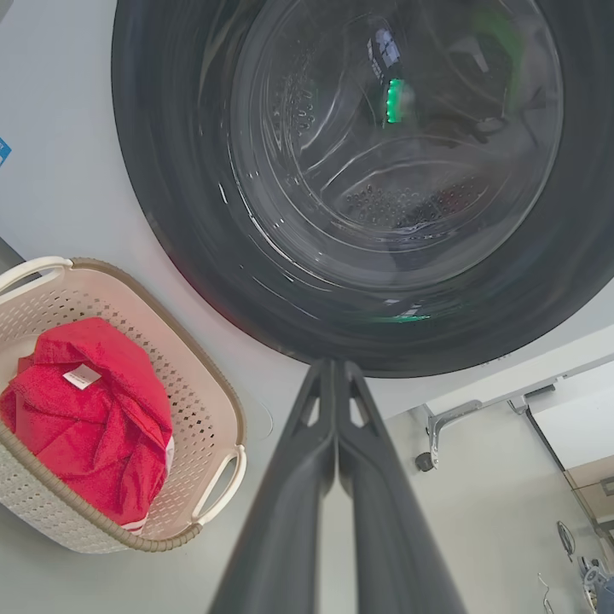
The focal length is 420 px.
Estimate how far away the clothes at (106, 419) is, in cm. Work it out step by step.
Actual size ~ 17.9 cm
Edge pixels: (29, 357), (167, 468)
Size in pixels = sqrt((167 - 29)**2 + (468 - 357)**2) = 177 px
Distance from the camera = focal length * actual size / size in pixels = 420 * 17.9 / 177 = 42.5 cm
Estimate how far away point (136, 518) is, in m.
0.42
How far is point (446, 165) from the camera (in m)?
0.41
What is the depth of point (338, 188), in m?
0.45
